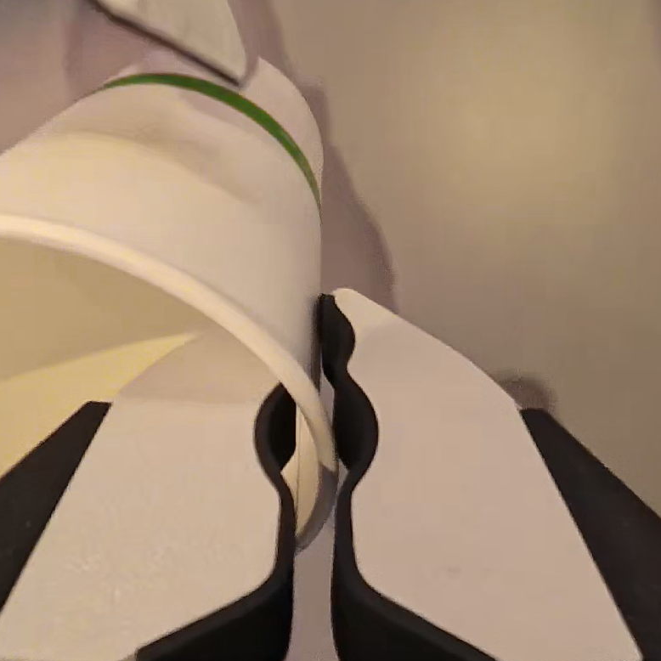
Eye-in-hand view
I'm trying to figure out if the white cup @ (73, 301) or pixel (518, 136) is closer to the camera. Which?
the white cup @ (73, 301)
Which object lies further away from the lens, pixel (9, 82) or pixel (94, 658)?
pixel (9, 82)
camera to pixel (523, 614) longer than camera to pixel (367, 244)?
no
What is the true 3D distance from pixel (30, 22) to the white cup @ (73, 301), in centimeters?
28.0 centimetres
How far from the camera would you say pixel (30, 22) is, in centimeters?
34.6 centimetres
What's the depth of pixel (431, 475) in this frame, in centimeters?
8.5 centimetres
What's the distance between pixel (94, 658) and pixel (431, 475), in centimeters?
4.3 centimetres
